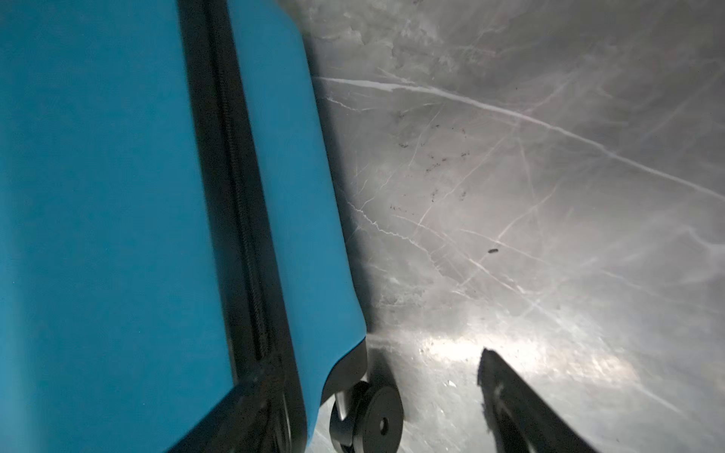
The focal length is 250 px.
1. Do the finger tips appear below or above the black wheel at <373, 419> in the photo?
above
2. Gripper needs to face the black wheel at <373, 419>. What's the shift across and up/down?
left by 0.3 centimetres, down by 15.2 centimetres
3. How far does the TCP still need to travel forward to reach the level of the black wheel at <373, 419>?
5.9 centimetres
